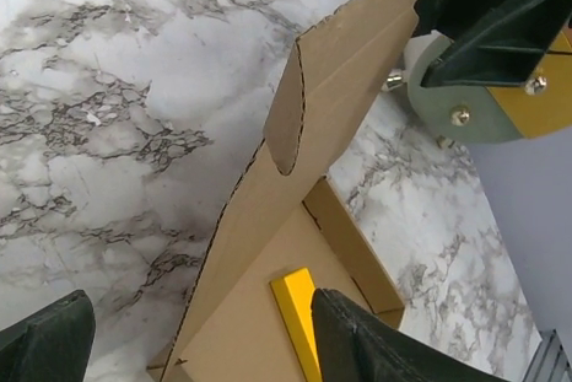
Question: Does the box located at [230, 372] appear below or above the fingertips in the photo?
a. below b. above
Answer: a

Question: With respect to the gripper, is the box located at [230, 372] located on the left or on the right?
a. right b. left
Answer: a

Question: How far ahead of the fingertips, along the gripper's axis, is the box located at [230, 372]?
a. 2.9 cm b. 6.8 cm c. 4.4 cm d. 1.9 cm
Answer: c

